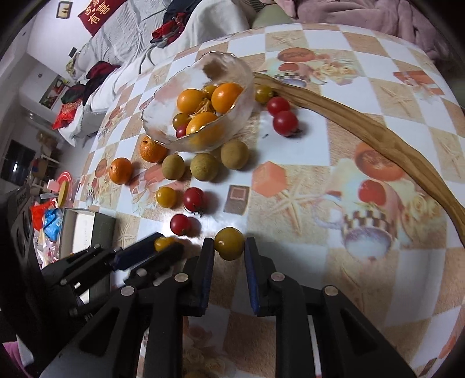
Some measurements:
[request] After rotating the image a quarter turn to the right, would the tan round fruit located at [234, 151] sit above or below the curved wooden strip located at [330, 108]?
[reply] above
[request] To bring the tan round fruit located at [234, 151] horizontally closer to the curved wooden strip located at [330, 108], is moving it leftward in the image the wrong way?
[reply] yes
